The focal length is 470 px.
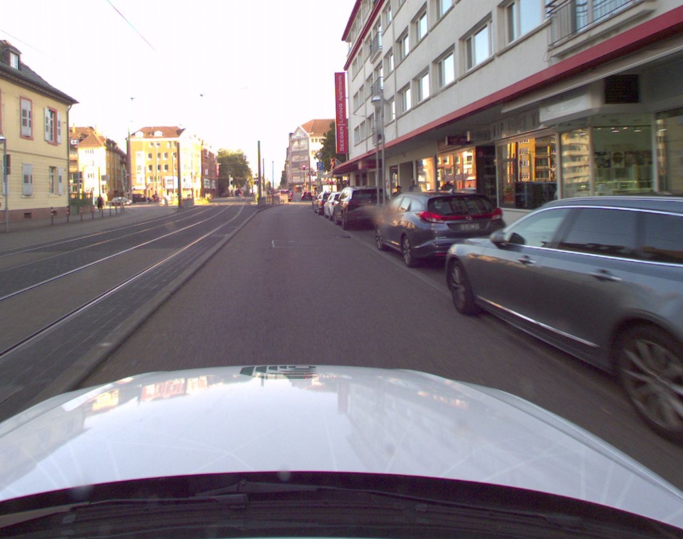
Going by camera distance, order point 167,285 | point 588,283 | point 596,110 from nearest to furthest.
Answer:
point 588,283
point 167,285
point 596,110

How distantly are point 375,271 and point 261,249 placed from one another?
13.5ft

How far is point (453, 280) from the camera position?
6.39m

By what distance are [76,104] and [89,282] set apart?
32311 millimetres

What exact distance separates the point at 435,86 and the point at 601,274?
17.9m

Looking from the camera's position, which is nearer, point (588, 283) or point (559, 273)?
point (588, 283)

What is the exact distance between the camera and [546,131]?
12.0 meters

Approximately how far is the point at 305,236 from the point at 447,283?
31.7 feet

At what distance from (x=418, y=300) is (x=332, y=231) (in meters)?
11.1

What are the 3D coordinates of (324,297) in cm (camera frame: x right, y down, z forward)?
(-28, 37, 688)

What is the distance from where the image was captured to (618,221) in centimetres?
377

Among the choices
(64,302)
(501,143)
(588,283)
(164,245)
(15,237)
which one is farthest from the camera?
(15,237)

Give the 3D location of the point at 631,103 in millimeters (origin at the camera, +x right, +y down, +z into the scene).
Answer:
(5033, -2928, 8676)

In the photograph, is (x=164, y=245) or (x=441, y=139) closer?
(x=164, y=245)

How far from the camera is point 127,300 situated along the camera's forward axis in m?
6.21

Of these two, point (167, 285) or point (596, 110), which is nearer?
point (167, 285)

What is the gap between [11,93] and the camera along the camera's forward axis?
2450 cm

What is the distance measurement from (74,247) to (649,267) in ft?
43.1

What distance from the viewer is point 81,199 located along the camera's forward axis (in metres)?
35.4

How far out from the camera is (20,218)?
26.4 m

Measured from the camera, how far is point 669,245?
333 centimetres

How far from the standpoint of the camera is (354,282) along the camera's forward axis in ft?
26.3

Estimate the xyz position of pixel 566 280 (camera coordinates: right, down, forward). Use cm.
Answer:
(172, 5, 402)
